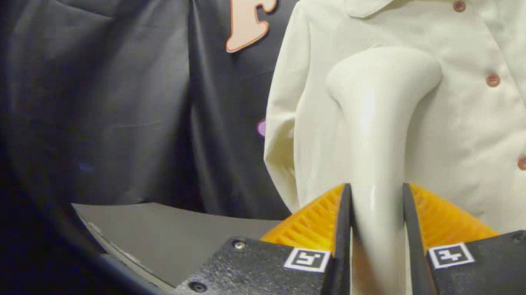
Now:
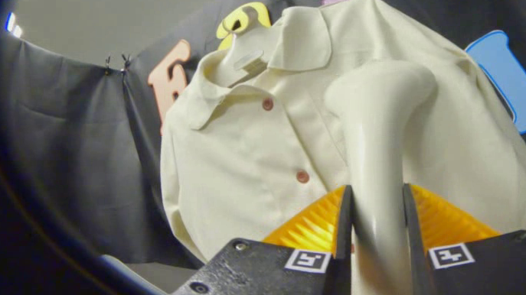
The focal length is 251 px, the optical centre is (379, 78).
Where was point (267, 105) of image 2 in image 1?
[460, 10]
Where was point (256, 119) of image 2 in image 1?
[446, 19]
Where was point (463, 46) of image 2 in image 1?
out of view
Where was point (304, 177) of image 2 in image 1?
[495, 78]
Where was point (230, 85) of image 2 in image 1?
out of view
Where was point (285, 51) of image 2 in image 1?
out of view
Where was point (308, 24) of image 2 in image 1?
out of view
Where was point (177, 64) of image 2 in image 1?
out of view
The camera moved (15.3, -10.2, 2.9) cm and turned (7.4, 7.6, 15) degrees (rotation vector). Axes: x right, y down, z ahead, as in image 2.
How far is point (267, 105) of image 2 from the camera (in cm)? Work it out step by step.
Same point in image 1: (460, 10)
Lens distortion: too large to triangulate
Depth by eye: about 25.0 cm
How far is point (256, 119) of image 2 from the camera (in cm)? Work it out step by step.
Same point in image 1: (446, 19)
Lens distortion: too large to triangulate
Depth by eye: about 24.4 cm
